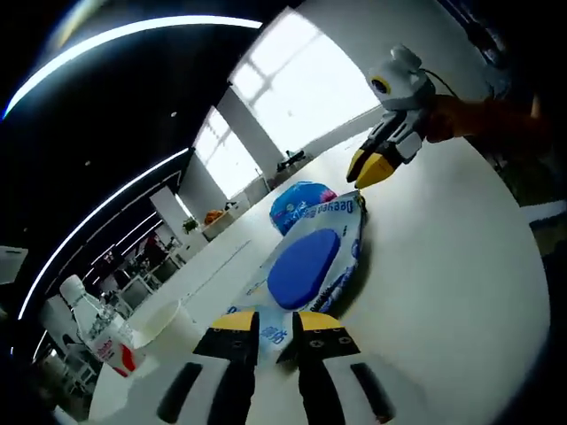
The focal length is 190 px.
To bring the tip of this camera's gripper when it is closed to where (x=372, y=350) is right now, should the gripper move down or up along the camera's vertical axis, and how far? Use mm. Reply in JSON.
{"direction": "down", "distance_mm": 36}

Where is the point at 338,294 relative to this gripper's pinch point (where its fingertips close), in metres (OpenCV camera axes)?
(0.053, 0.013, 0.027)

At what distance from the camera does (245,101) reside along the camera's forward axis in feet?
9.26

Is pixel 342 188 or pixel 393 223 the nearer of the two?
pixel 393 223

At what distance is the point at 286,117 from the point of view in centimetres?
262.9

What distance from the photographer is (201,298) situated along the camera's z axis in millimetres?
359

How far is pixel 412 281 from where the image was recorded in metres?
0.12

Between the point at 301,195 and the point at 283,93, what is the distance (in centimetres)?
274.4

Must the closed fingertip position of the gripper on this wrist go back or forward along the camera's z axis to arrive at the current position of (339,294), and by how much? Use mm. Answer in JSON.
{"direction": "forward", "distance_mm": 28}

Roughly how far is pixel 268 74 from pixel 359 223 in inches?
122.10

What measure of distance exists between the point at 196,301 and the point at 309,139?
2.79m

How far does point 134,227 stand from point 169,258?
311.0 cm

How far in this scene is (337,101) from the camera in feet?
6.55

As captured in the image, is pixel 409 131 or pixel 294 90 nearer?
pixel 409 131

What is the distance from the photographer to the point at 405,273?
0.13 meters

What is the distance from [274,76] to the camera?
2.23 m

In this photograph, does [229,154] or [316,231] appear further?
[229,154]

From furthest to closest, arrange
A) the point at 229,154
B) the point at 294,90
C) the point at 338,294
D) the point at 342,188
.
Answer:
the point at 229,154
the point at 294,90
the point at 342,188
the point at 338,294

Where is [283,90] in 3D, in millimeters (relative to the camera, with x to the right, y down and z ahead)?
(33, -1991, 2323)

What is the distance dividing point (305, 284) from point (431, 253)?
125mm

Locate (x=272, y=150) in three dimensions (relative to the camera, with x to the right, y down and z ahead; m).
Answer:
(-0.167, -1.285, 3.158)

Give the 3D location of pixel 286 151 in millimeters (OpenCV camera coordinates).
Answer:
(81, -1188, 3004)

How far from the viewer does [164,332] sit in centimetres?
11.6

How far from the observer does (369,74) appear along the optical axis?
0.16 metres

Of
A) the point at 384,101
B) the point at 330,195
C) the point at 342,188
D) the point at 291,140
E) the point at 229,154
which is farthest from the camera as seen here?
the point at 229,154

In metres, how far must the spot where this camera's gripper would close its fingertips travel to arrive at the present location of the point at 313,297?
0.05

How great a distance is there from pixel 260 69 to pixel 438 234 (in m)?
3.28
